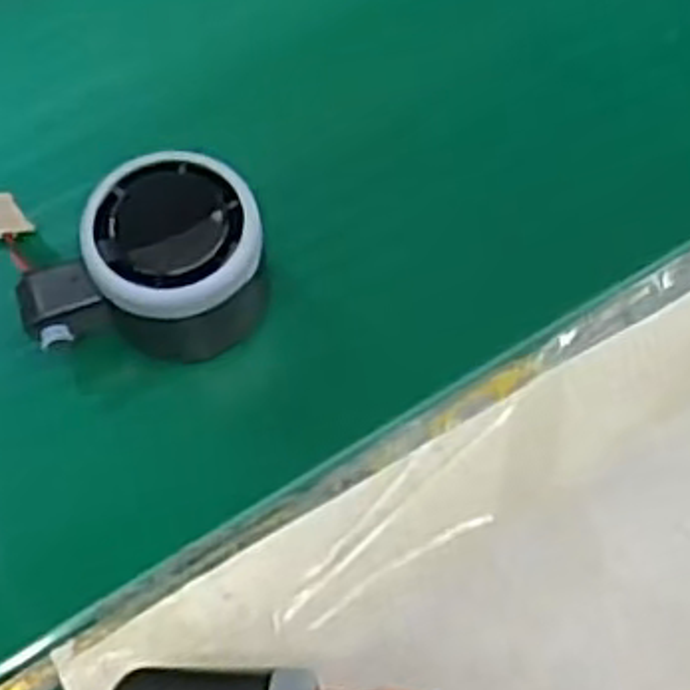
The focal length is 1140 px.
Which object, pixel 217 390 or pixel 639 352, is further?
pixel 217 390

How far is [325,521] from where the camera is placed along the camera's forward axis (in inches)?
14.78

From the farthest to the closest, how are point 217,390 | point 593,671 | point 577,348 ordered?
point 217,390 → point 577,348 → point 593,671

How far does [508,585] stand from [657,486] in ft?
0.20

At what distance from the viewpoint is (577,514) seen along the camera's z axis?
1.218ft

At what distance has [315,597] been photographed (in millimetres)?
364

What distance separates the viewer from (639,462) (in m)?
0.38

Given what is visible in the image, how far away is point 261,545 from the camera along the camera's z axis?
0.37 m

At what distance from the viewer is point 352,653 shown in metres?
0.36

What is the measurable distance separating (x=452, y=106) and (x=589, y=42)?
7.0 centimetres

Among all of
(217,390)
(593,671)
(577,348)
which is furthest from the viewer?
(217,390)

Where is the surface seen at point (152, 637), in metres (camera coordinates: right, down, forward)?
(-0.059, 0.089, 0.360)

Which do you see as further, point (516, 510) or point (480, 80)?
point (480, 80)

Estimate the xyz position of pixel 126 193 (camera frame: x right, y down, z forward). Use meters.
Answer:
(-0.073, -0.050, 0.383)

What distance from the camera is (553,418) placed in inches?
15.23

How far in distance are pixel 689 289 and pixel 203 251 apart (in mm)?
176

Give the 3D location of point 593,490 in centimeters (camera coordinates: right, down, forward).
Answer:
(8.2, 4.8, 37.5)

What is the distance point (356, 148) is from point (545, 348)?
0.13 metres

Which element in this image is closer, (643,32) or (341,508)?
(341,508)

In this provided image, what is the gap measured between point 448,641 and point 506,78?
0.25 meters

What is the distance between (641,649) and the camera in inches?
13.93

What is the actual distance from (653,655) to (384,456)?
0.11 metres

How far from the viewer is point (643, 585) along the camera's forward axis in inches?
14.24
